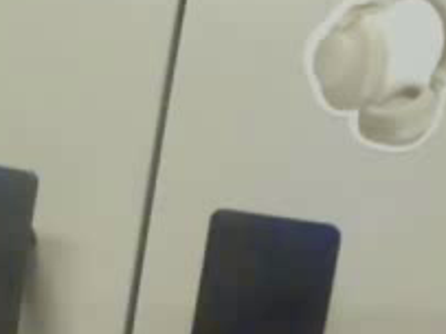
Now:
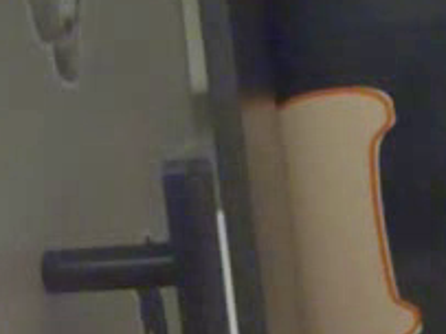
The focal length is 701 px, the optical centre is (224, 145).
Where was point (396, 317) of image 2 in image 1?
out of view
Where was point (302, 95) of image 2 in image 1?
out of view
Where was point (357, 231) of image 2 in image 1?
out of view
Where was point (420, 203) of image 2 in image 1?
out of view
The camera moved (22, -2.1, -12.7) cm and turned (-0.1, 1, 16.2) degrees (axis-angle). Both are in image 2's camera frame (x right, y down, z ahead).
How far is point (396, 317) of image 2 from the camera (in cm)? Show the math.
Match in image 1: out of view, so can't triangulate
Depth ≈ 70.8 cm
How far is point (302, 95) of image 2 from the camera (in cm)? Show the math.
Match in image 1: out of view, so can't triangulate
Depth ≈ 70.3 cm
